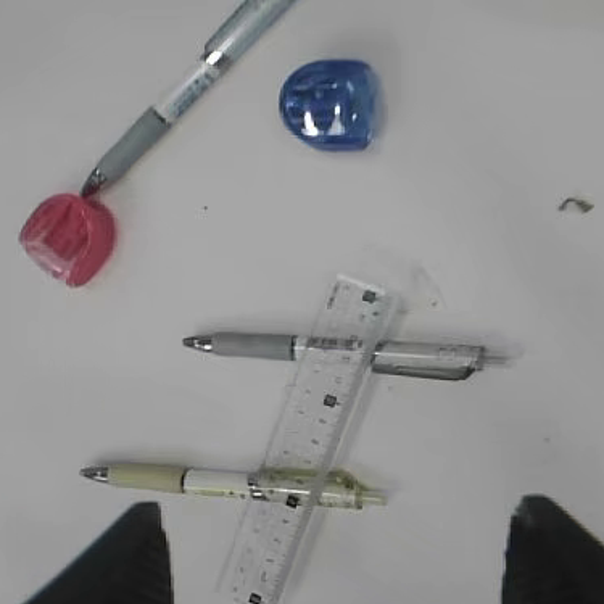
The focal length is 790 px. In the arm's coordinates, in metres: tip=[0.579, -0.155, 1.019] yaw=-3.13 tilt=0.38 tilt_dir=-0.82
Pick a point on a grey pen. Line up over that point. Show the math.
Grey pen: at (242, 31)
Going straight down, the gripper lands at: (460, 335)
Gap right in the picture ~ -0.101 m
Gap up in the picture ~ 0.134 m
Picture right, in the arm's axes = (cos(yaw), sin(yaw)) = (cos(-3.13), sin(-3.13)) = (-1.000, -0.012)
Picture up, in the arm's axes = (-sin(yaw), cos(yaw)) = (0.012, -1.000)
Move = gap right * picture right + gap up * picture up = -0.101 * (-1.000, -0.012) + 0.134 * (0.012, -1.000) = (0.103, -0.133) m
Target = tip + move = (0.579, -0.155) + (0.103, -0.133) = (0.682, -0.288) m
Distance to move = sqrt(0.103**2 + (-0.133)**2) = 0.168 m
Lined up before moving (within 0.02 m)? 0.168 >= 0.02, so no
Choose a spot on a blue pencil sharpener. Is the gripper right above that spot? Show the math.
Blue pencil sharpener: at (327, 100)
Going straight down, the gripper lands at: (460, 335)
Gap right in the picture ~ -0.059 m
Gap up in the picture ~ 0.101 m
Picture right, in the arm's axes = (cos(yaw), sin(yaw)) = (cos(-3.13), sin(-3.13)) = (-1.000, -0.012)
Picture up, in the arm's axes = (-sin(yaw), cos(yaw)) = (0.012, -1.000)
Move = gap right * picture right + gap up * picture up = -0.059 * (-1.000, -0.012) + 0.101 * (0.012, -1.000) = (0.060, -0.100) m
Target = tip + move = (0.579, -0.155) + (0.060, -0.100) = (0.639, -0.255) m
Distance to move = sqrt(0.060**2 + (-0.100)**2) = 0.117 m
Lined up (within 0.02 m)? 0.117 >= 0.02, so no
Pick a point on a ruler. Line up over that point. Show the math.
Ruler: at (359, 310)
Going straight down, the gripper lands at: (460, 335)
Gap right in the picture ~ -0.044 m
Gap up in the picture ~ 0.011 m
Picture right, in the arm's axes = (cos(yaw), sin(yaw)) = (cos(-3.13), sin(-3.13)) = (-1.000, -0.012)
Picture up, in the arm's axes = (-sin(yaw), cos(yaw)) = (0.012, -1.000)
Move = gap right * picture right + gap up * picture up = -0.044 * (-1.000, -0.012) + 0.011 * (0.012, -1.000) = (0.044, -0.010) m
Target = tip + move = (0.579, -0.155) + (0.044, -0.010) = (0.623, -0.165) m
Distance to move = sqrt(0.044**2 + (-0.010)**2) = 0.045 m
Lined up before moving (within 0.02 m)? 0.045 >= 0.02, so no
